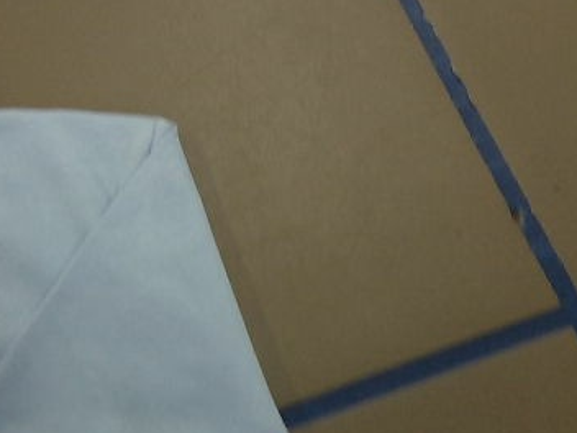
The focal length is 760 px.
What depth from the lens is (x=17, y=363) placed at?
0.32m

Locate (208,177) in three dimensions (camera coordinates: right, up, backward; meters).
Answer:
(-0.039, 0.019, -0.367)

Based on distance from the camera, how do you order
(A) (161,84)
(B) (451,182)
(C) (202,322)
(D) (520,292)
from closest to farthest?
(C) (202,322) → (D) (520,292) → (B) (451,182) → (A) (161,84)

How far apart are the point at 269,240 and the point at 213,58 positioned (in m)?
0.11

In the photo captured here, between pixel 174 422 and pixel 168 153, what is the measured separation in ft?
0.43

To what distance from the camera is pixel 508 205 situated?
1.188 feet

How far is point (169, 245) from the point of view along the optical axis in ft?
1.12

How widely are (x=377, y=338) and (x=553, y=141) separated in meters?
0.14

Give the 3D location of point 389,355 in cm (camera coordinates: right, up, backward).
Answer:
(4.4, -6.0, -33.0)

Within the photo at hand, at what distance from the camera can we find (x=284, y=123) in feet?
1.25

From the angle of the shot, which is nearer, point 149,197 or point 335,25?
point 149,197

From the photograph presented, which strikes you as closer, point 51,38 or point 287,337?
point 287,337

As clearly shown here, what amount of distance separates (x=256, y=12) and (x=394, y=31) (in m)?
0.07

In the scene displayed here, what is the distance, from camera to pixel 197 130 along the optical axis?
379 millimetres

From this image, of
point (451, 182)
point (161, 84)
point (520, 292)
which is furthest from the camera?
point (161, 84)

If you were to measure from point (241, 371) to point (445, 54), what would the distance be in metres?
0.20

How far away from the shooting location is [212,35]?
0.41 metres

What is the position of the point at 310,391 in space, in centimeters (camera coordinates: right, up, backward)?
(0.9, -7.4, -32.2)

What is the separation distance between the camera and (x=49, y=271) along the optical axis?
336 millimetres

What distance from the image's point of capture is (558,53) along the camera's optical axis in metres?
0.40

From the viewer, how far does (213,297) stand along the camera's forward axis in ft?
1.08

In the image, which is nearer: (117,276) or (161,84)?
(117,276)
